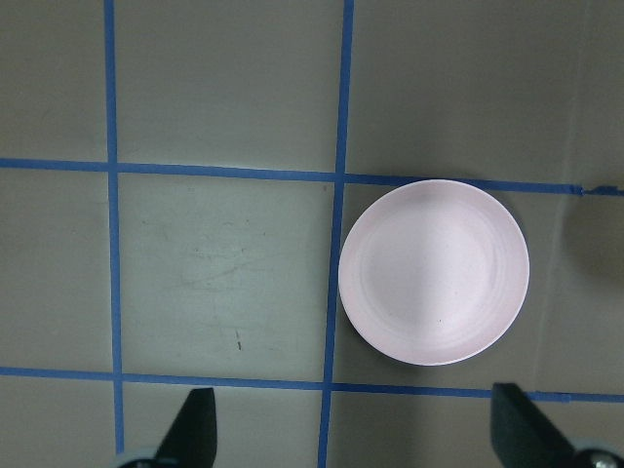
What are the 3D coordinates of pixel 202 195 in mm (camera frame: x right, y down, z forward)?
(-122, -40, 484)

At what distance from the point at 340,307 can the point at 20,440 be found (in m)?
0.41

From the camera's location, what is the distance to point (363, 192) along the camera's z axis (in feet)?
1.59

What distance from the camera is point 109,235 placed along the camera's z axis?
1.613 ft

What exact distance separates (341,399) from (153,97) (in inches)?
15.43

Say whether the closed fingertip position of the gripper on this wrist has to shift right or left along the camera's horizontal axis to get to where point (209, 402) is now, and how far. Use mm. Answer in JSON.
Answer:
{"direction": "left", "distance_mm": 45}

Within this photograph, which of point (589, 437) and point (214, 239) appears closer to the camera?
point (214, 239)

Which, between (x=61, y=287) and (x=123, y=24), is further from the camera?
(x=61, y=287)

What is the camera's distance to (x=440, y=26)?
456 millimetres

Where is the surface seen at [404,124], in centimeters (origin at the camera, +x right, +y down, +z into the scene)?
(9.2, -11.4, 47.2)

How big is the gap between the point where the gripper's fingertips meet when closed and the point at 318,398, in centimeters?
38.8

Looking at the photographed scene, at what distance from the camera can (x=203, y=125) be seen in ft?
1.55

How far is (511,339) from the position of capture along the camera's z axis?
512mm

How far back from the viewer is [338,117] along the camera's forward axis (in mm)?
471

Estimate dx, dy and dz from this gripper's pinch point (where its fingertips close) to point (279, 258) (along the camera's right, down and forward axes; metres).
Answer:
(-0.052, -0.030, 0.336)

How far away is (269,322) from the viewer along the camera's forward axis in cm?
50.8

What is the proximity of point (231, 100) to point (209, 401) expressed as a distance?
1.255 feet

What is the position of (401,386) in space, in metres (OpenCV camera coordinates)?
(0.098, 0.178, 0.522)

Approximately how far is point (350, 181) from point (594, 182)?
10.27 inches

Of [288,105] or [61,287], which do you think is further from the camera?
[61,287]

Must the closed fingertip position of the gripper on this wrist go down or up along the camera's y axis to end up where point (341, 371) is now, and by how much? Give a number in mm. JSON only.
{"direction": "down", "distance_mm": 101}

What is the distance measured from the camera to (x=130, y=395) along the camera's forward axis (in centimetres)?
52.4

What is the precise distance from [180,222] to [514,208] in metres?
0.36

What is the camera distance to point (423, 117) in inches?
18.53

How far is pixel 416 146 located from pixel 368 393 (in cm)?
28.5
